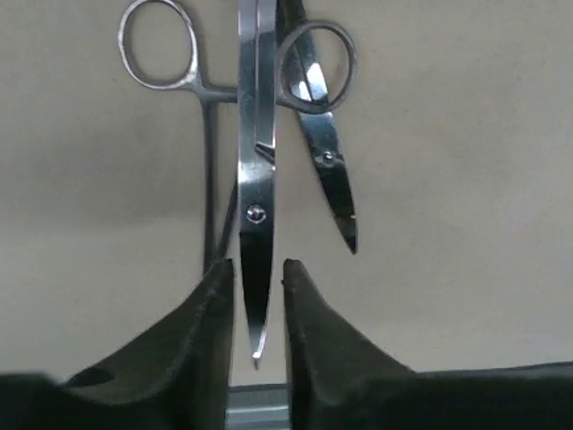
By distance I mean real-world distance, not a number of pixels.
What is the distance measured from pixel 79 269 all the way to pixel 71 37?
0.088m

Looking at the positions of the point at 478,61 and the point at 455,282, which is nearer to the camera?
the point at 478,61

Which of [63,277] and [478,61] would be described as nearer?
[478,61]

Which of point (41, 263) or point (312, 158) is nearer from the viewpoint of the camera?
point (312, 158)

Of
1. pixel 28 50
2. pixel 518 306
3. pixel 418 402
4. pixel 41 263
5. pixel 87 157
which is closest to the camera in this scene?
pixel 418 402

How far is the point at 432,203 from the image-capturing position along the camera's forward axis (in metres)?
0.187

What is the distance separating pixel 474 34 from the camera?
0.502ft

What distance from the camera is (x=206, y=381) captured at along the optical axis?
0.082m

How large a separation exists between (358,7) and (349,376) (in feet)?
0.370

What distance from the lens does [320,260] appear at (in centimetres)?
19.9

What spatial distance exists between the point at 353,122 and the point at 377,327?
95mm

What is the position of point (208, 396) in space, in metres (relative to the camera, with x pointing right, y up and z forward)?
(-0.012, -0.029, 0.084)

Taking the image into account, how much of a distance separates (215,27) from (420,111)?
71 millimetres

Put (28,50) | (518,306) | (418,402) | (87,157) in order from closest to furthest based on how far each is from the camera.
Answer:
(418,402)
(28,50)
(87,157)
(518,306)

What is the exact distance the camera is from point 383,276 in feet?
0.671

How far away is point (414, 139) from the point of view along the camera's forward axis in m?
0.172

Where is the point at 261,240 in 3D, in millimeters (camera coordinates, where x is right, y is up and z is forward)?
(-7, -7, 146)

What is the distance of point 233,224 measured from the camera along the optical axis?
0.611 feet

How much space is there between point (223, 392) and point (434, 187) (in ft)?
0.362

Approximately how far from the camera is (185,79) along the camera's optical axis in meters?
0.156

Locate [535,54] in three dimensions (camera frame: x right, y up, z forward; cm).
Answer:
(7.9, 5.0, 15.8)

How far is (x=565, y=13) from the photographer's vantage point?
0.495ft

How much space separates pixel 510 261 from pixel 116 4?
0.557ft
